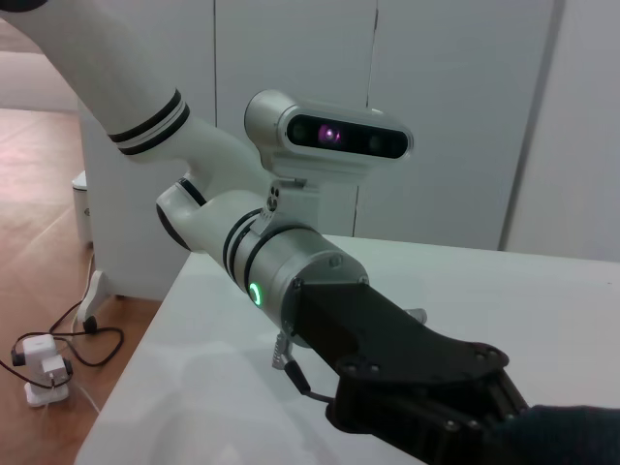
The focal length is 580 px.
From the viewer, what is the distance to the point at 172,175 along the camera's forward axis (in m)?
1.595

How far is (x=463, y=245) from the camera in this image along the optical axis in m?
1.544

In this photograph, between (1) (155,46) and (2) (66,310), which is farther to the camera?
(2) (66,310)

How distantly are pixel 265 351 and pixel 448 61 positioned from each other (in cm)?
103.1

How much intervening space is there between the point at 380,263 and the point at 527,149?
2.888 ft

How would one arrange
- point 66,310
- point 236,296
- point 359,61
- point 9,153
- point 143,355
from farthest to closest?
point 9,153 > point 66,310 > point 359,61 > point 236,296 > point 143,355

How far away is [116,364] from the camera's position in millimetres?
1612

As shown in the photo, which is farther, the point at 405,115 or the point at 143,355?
the point at 405,115

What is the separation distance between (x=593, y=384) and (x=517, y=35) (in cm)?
99.2

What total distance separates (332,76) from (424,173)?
1.092 ft

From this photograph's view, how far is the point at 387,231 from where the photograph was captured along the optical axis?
1.558 m

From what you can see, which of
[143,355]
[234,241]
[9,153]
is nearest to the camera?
[234,241]

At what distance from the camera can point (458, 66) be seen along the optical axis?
1348mm

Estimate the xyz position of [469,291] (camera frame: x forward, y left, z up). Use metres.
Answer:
(0.635, -0.165, -0.060)

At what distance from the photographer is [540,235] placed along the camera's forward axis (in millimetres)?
1281

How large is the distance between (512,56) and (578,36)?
0.177 meters

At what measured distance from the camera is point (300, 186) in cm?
35.3

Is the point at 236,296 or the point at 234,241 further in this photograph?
the point at 236,296

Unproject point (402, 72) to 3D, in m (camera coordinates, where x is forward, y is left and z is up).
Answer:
(1.374, -0.200, 0.381)

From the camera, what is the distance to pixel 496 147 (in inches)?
55.89

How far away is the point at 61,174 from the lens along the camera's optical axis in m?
2.797

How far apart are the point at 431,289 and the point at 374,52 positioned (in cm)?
87.9

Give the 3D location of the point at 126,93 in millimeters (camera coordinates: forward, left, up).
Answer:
(366, 118, 88)
